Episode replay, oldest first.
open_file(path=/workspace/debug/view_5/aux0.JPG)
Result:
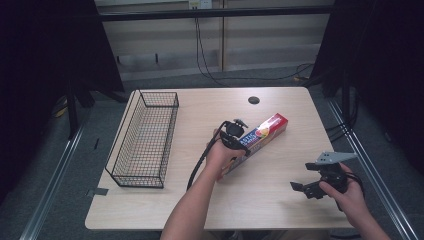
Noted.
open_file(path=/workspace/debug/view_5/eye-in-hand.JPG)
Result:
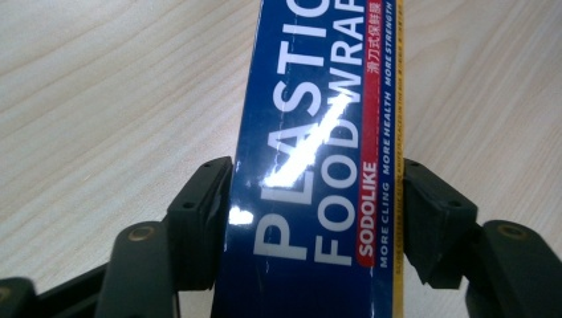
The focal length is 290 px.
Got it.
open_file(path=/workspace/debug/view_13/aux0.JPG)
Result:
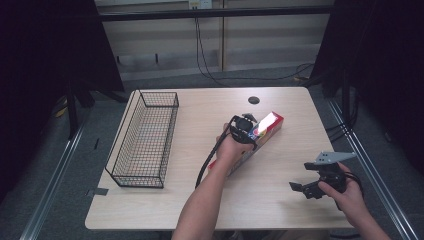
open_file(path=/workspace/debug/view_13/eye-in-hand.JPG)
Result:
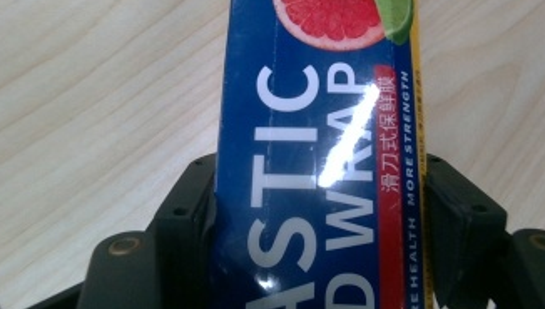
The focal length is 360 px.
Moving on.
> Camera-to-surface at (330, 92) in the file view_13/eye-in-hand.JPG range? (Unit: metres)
Approximately 0.088 m.
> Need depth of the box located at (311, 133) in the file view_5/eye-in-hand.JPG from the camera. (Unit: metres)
0.086 m or so.
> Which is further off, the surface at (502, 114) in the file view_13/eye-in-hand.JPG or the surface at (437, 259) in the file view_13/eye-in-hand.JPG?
It would be the surface at (502, 114) in the file view_13/eye-in-hand.JPG.
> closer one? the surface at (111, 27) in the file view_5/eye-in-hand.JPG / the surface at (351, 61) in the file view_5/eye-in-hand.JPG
The surface at (351, 61) in the file view_5/eye-in-hand.JPG, by the look of it.
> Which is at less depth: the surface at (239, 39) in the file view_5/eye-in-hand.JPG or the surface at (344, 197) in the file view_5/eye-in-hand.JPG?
The surface at (344, 197) in the file view_5/eye-in-hand.JPG.
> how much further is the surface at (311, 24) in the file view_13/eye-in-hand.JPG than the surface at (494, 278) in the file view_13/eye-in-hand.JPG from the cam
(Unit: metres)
0.022 m behind.
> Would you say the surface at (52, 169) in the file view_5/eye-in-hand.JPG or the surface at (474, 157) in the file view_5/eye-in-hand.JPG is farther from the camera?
It's the surface at (474, 157) in the file view_5/eye-in-hand.JPG.
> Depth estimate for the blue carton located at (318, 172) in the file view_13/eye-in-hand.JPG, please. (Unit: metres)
0.083 m or so.
